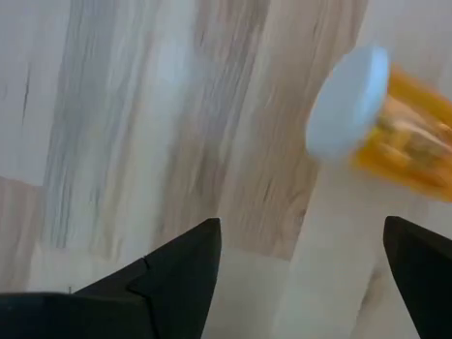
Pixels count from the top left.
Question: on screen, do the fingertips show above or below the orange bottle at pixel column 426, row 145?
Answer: Below

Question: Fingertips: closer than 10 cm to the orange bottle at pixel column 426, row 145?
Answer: Yep

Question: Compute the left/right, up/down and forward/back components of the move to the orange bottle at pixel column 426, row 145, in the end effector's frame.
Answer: Right by 5.0 cm, up by 2.5 cm, forward by 2.3 cm

